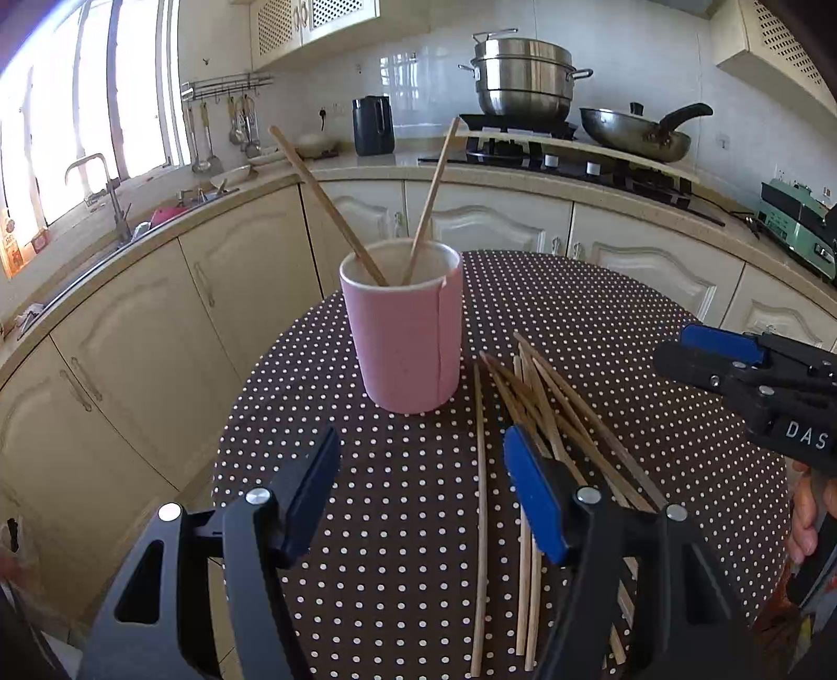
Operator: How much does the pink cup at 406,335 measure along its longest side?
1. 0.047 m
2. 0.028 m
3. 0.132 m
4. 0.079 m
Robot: 3. 0.132 m
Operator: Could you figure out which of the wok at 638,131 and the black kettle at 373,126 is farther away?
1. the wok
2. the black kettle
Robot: 2. the black kettle
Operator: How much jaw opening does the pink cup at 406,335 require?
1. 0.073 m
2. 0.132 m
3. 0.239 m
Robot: 1. 0.073 m
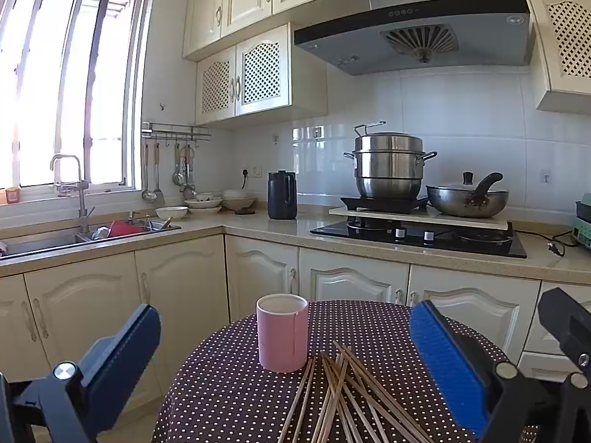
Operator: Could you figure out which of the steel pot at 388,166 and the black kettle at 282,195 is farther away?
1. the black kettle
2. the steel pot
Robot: 1. the black kettle
